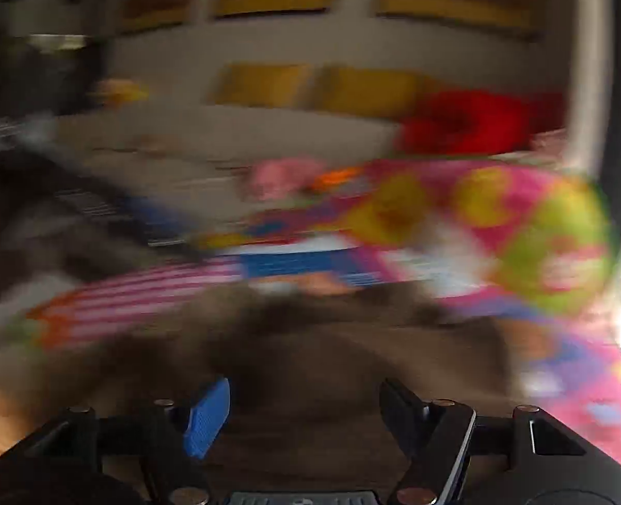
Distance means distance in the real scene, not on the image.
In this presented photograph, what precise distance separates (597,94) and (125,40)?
261.8cm

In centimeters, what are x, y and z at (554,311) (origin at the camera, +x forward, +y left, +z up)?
(62.9, -47.0, -10.2)

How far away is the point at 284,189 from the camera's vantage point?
117.0 cm

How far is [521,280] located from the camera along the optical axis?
661 millimetres

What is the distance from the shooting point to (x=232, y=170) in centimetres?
141.3

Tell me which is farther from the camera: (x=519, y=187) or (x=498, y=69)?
(x=498, y=69)

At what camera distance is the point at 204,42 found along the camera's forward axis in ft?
6.093

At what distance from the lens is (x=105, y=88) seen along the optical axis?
203.1 centimetres

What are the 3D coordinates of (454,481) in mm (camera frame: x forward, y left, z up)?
(58, -27, -41)

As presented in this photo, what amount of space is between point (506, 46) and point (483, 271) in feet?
3.657

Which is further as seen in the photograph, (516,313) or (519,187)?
(519,187)

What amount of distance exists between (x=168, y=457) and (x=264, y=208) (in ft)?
3.341

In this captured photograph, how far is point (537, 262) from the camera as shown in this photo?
63.9 cm

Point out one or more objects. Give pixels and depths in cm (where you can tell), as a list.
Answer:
- brown garment (349,357)
- quilt (478,223): 70.2 cm

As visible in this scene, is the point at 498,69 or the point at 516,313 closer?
the point at 516,313

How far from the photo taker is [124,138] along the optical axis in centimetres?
196.4

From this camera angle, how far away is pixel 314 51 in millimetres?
1613
